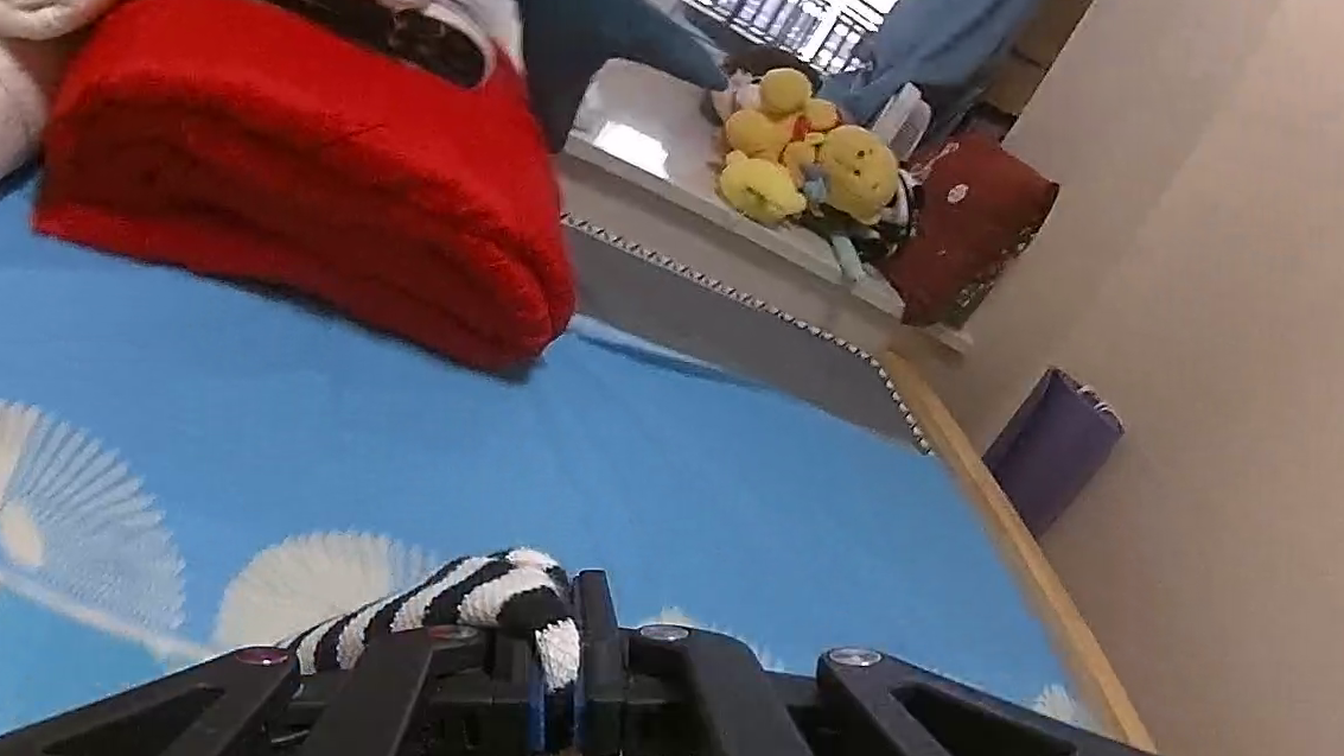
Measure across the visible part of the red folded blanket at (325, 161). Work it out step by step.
Actual span ≈ 25.7 cm
Endpoints: (284, 292), (361, 47)
Apparent span = √((361 - 284)² + (292 - 47)²) = 257 px
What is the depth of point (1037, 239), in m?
1.606
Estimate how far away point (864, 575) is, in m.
1.017
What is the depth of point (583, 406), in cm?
102.6
